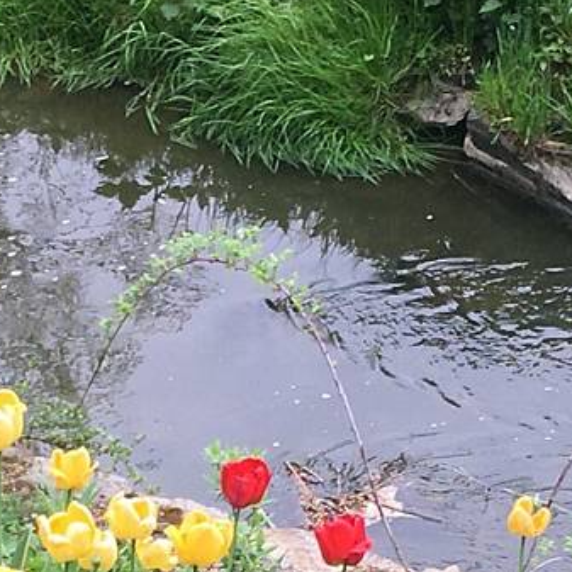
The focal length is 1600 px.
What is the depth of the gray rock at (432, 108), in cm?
640.2
